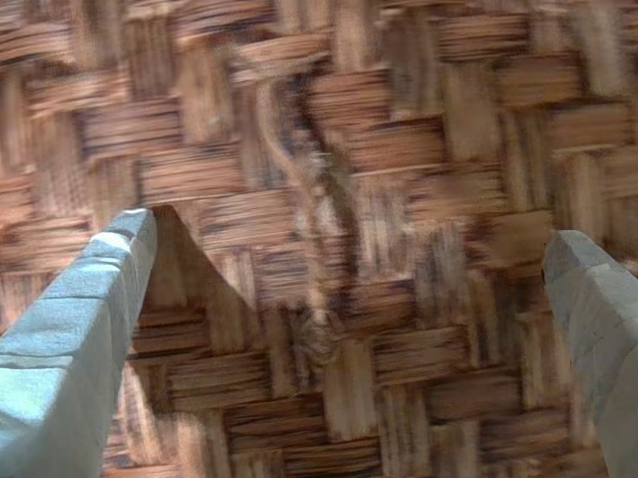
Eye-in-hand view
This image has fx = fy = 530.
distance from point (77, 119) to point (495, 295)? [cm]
Roughly 11.5 centimetres in a straight line.

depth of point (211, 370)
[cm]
Roughly 13.4 centimetres.

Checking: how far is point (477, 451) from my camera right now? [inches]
Looks like 5.4 inches.

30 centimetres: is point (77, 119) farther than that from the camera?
no

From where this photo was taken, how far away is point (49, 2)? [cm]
That's 13.2 centimetres.

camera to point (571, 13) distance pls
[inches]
About 5.6 inches.

